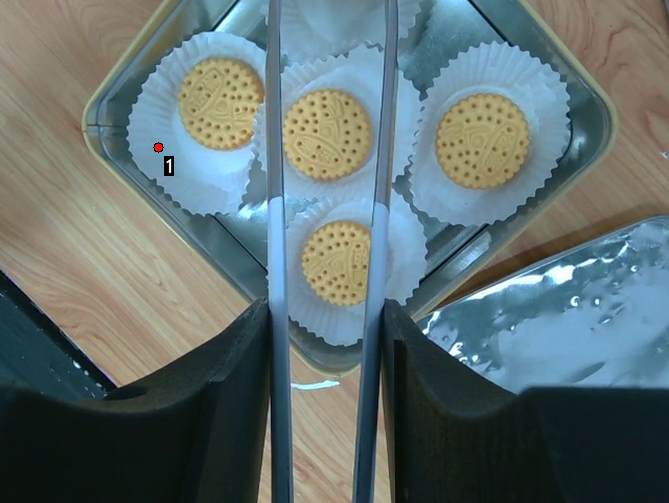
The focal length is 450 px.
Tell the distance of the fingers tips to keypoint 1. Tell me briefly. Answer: Something like 150 mm.
